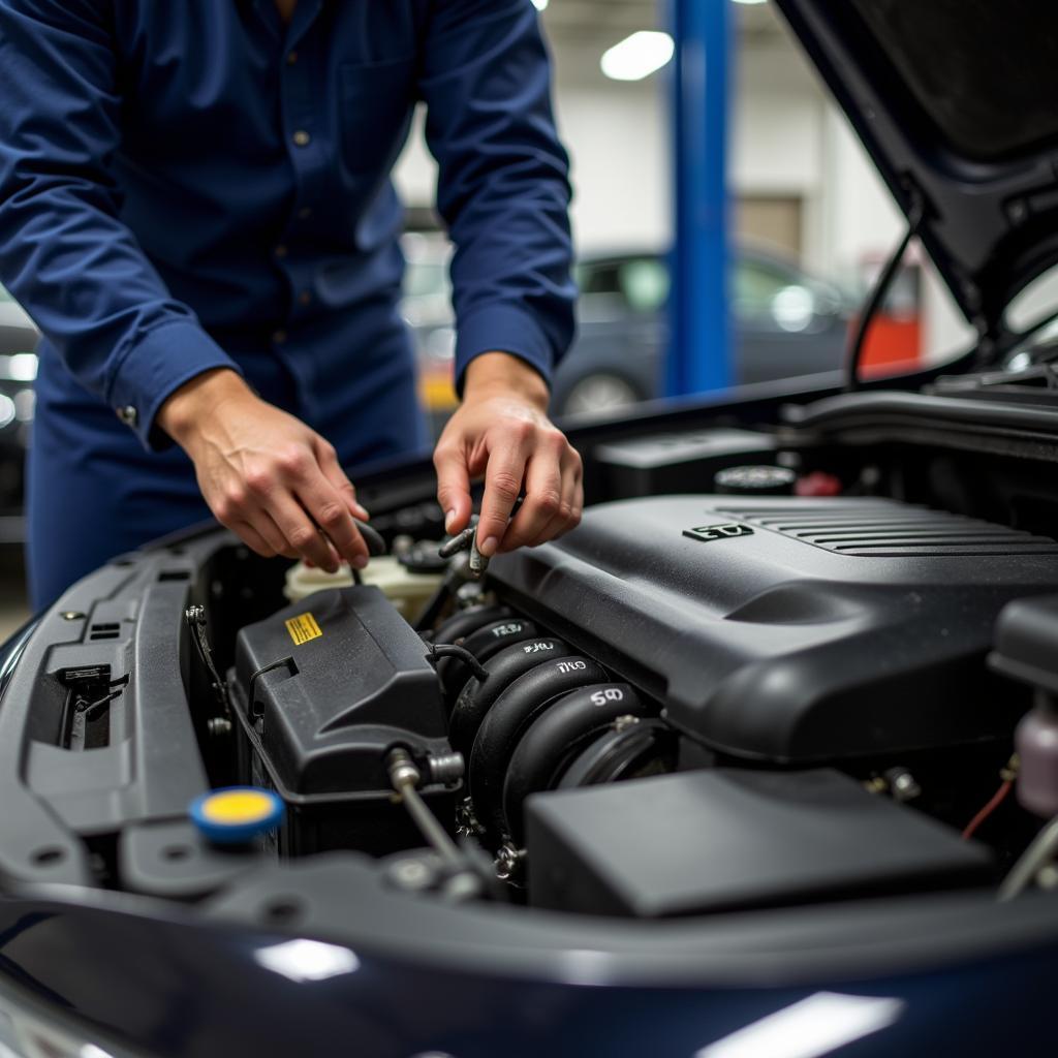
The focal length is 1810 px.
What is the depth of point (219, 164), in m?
1.74
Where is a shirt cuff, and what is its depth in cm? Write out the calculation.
Position in the image: (161, 375)
Edges: (123, 422), (200, 325)
Size in the image = √((200 - 123)² + (422 - 325)²) = 124 px
Physical size ≈ 10.1 cm
Depth = focal length · physical size / size in the image = 1810 · 10.1 / 124 = 147.4 cm
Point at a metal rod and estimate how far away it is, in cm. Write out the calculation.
Position in the image: (419, 806)
Edges: (391, 753), (460, 865)
Size in the image = √((460 - 391)² + (865 - 753)²) = 132 px
Physical size ≈ 8.1 cm
Depth = focal length · physical size / size in the image = 1810 · 8.1 / 132 = 111.1 cm
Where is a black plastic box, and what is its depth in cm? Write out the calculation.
Position in the image: (733, 844)
Edges: (529, 847), (983, 847)
Size in the image = 983 - 529 = 454 px
Physical size ≈ 25.2 cm
Depth = focal length · physical size / size in the image = 1810 · 25.2 / 454 = 100.5 cm
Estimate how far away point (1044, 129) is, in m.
1.68
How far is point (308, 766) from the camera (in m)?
1.15
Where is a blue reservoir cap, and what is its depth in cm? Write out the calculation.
Position in the image: (236, 813)
Edges: (191, 819), (283, 808)
Size in the image = √((283 - 191)² + (819 - 808)²) = 93 px
Physical size ≈ 5.2 cm
Depth = focal length · physical size / size in the image = 1810 · 5.2 / 93 = 101.2 cm
